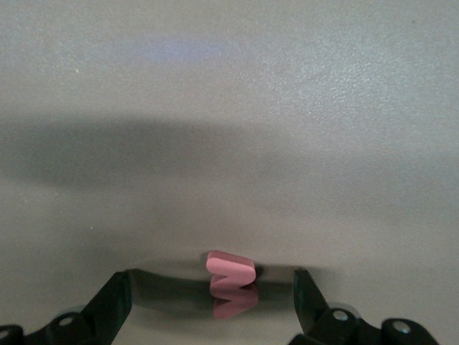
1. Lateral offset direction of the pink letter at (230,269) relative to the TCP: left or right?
In this image, the pink letter at (230,269) sits on the gripper's right.
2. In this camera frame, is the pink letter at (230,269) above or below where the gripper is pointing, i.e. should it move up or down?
Judging by the wrist camera, the tool tip reaches alignment with the pink letter at (230,269) by moving up.
